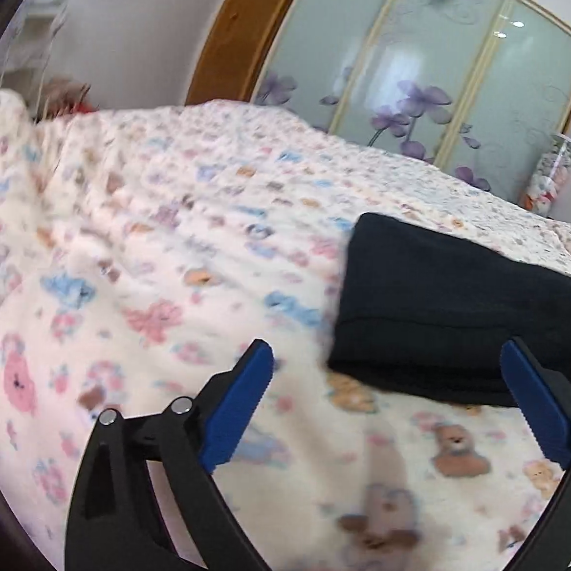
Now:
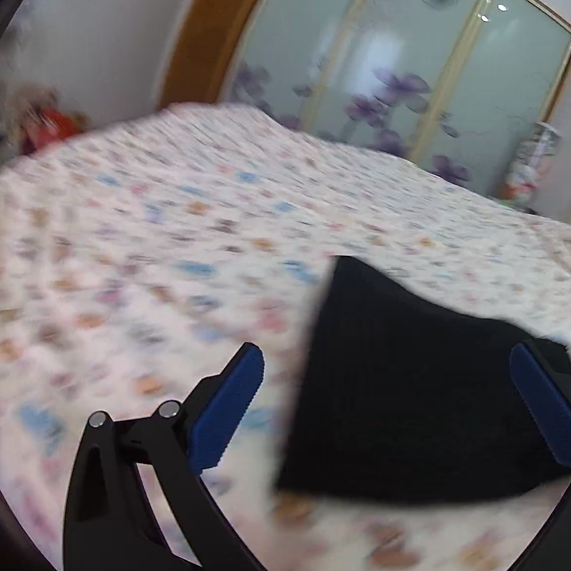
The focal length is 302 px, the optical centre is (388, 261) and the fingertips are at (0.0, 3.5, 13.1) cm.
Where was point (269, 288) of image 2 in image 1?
[317, 231]
